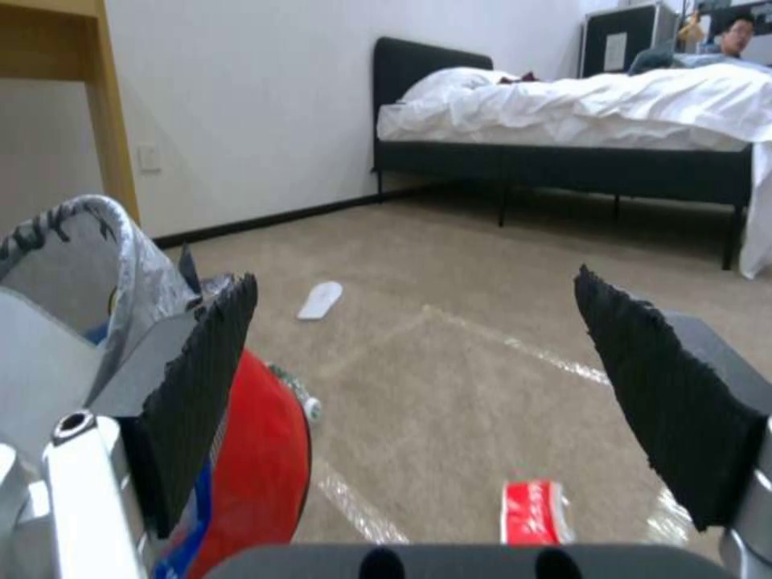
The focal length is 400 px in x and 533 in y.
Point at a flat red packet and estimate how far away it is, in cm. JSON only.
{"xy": [534, 510], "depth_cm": 54.5}
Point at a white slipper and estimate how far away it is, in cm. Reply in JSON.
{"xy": [319, 301], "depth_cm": 130.3}
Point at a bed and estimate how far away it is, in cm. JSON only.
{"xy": [580, 120], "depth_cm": 174.4}
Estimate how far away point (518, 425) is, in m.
0.76
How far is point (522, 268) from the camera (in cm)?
153.3
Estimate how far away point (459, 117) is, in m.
2.20
